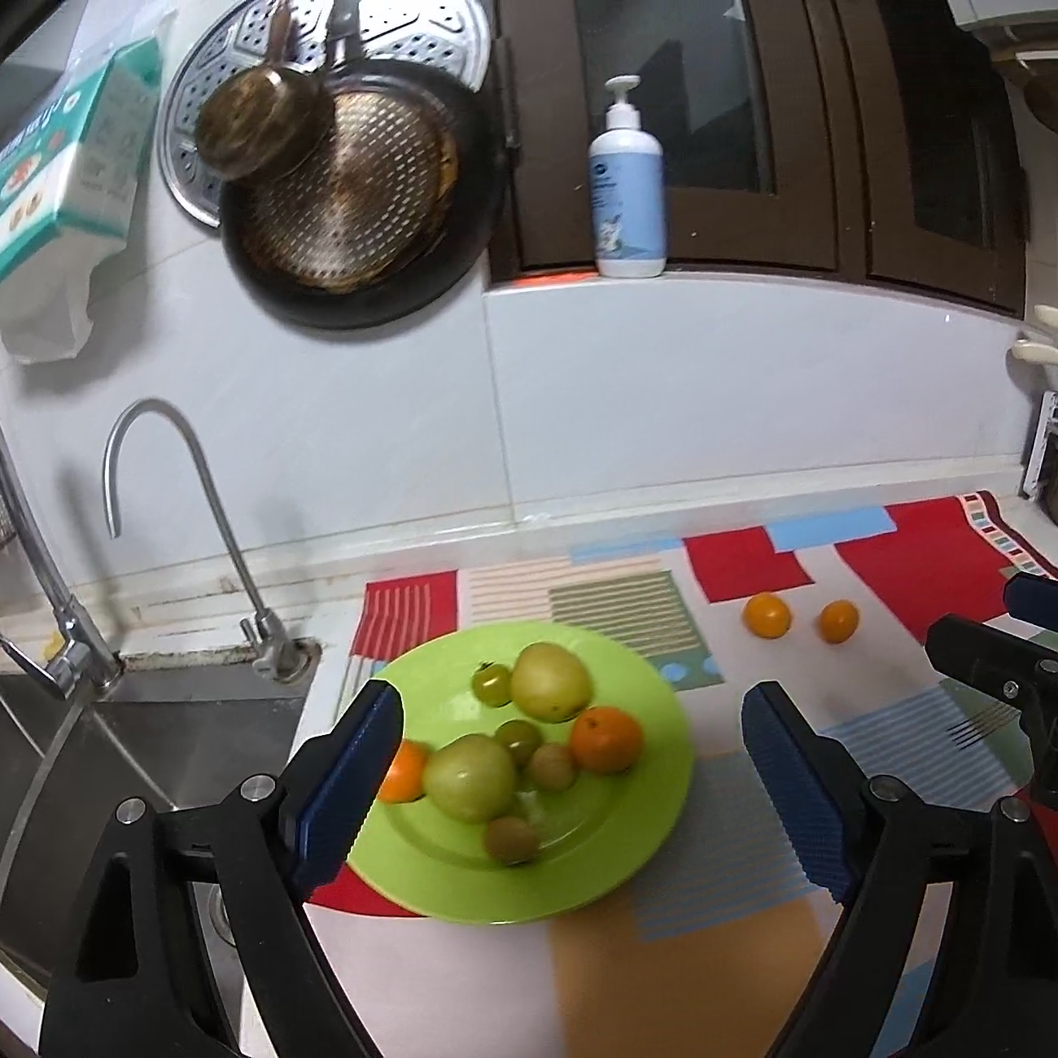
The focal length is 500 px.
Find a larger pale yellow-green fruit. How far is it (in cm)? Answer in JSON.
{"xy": [548, 684], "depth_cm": 28.4}
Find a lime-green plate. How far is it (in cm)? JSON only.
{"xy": [607, 824], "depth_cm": 23.3}
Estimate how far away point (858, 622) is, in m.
0.33
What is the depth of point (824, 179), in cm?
36.8
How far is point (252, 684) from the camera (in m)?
0.37
